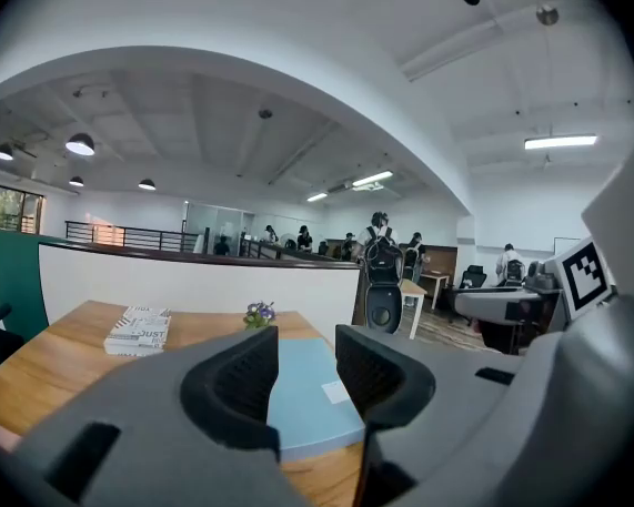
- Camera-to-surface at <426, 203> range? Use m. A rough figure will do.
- 4.0 meters.
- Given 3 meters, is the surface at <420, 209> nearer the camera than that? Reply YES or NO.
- NO.
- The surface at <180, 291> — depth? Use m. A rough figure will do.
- 0.6 meters.
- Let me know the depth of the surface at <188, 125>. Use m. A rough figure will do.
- 2.6 meters.
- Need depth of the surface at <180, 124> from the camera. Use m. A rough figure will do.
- 2.5 meters.
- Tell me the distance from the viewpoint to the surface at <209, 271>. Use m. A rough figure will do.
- 0.6 meters.
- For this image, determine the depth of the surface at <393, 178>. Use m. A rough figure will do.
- 4.4 meters.
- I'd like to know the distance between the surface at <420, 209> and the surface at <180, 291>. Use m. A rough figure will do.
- 5.2 meters.
